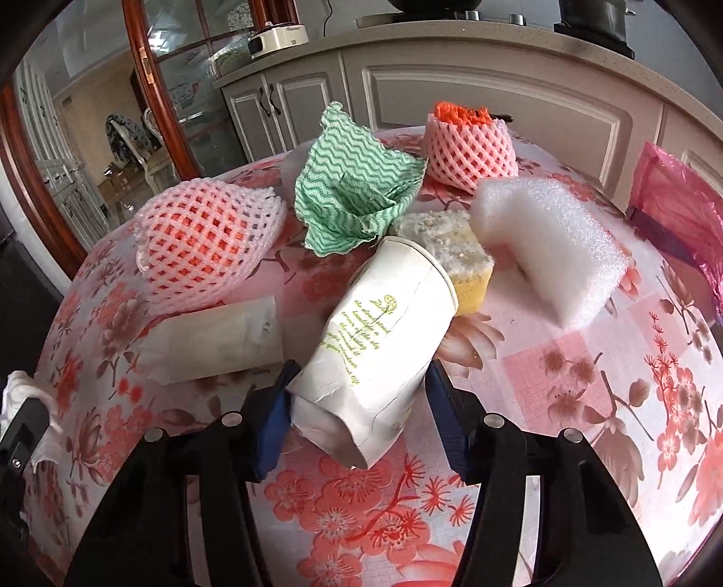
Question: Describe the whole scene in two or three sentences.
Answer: A two-fingered gripper reaches over a table with a pink floral covering, with a crumpled white paper cup between its fingers. Around the cup are foam netting, a green cloth, a sponge, a white foam piece and a pale rolled item, with pink plastic at the right. Kitchen cabinets and a wood-framed glass door are in the background.

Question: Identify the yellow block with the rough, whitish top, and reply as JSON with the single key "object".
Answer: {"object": "sponge"}

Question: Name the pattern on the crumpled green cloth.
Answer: Wavy zigzag stripes

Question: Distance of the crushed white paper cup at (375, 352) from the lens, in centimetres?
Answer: Close to 10.0 centimeters.

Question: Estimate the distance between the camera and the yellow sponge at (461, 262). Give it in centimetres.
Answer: The depth is 13.5 centimeters.

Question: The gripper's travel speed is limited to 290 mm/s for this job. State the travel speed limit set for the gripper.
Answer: 290 mm/s

